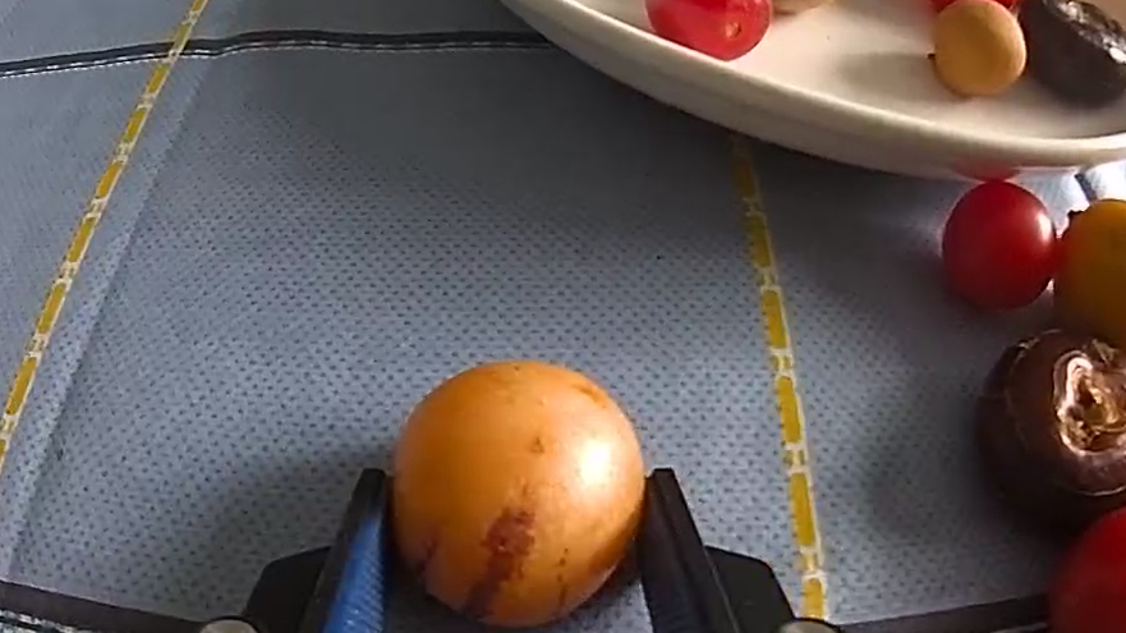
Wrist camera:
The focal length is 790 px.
**Question:** Width across the round orange-yellow fruit at pixel (513, 468), please. (Unit: cm)
**Answer:** 3.7

**Question:** Estimate how far from the lens the round orange-yellow fruit at pixel (513, 468) is. (Unit: cm)
**Answer:** 10.4

